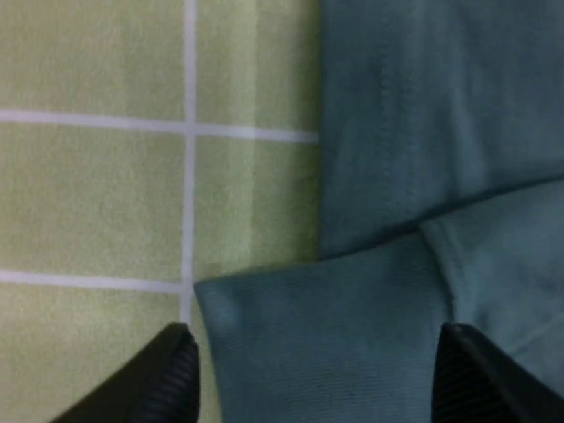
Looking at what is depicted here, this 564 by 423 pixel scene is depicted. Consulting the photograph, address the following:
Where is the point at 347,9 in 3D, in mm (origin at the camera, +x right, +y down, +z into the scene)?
(16, -51, 147)

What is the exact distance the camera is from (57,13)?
0.486ft

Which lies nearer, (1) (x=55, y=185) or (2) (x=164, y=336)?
(2) (x=164, y=336)

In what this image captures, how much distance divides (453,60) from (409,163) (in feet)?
0.09

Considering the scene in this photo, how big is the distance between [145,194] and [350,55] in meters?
0.06

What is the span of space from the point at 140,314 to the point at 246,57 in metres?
0.07

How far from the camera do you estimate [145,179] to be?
0.489ft

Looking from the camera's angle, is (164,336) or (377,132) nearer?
(164,336)

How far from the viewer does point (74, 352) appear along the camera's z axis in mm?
152

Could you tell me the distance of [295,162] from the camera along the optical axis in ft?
0.49

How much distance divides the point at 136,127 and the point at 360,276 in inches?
2.67

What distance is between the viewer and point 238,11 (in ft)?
0.48

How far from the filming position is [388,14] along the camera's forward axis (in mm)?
147

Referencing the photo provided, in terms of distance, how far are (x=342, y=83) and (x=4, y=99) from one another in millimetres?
84

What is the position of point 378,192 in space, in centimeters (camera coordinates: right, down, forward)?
(2.5, -0.5, 14.8)

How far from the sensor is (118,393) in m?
0.09

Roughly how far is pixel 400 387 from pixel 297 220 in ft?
0.17

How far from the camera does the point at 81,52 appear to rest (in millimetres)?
148

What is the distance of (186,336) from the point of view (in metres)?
0.11

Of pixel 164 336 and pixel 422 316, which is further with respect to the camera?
pixel 422 316

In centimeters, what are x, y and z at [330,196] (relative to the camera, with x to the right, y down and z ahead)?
(1.2, -0.4, 14.8)
